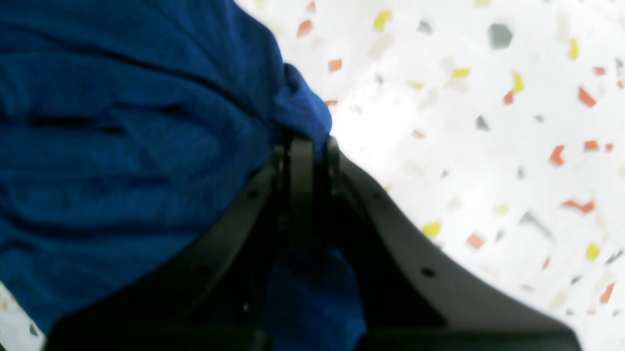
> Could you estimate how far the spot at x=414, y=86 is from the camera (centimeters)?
14.9 centimeters
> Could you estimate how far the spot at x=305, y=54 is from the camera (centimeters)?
15.2 centimeters
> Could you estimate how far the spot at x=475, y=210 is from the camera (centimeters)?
15.2 centimeters
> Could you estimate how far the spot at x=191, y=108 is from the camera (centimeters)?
13.3 centimeters
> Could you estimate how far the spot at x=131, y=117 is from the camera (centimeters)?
13.4 centimeters
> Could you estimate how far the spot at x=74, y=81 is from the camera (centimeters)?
13.4 centimeters
